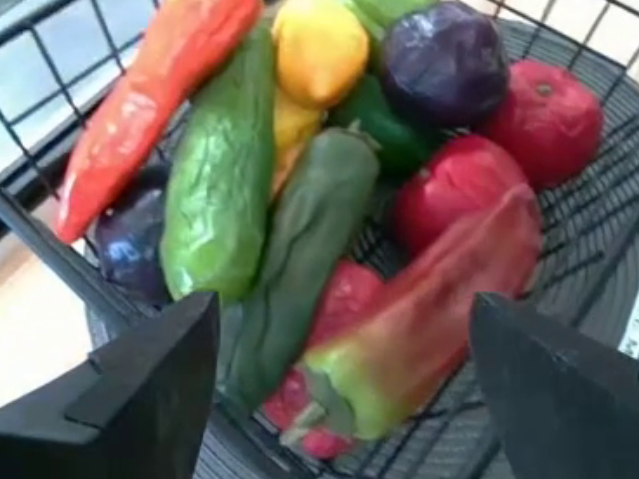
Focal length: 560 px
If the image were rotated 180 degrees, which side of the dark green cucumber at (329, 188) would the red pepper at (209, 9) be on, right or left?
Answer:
right
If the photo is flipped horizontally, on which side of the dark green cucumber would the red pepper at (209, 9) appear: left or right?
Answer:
right
